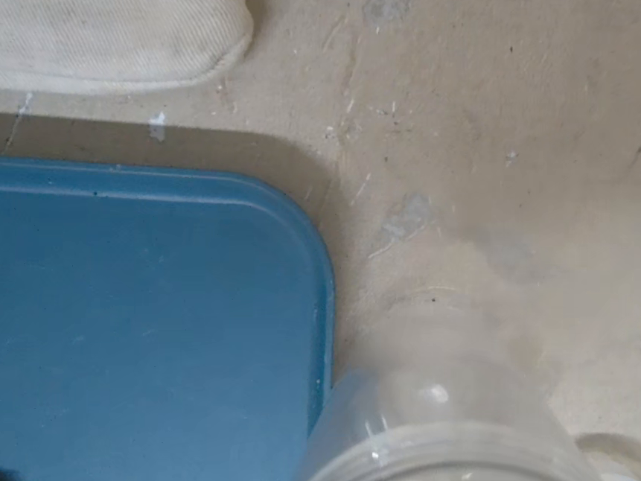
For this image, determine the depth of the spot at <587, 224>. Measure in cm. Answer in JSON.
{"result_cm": 17}

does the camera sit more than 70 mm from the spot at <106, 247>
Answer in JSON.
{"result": true}

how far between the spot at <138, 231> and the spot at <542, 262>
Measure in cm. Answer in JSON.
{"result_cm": 14}

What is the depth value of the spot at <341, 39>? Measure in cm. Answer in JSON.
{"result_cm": 18}

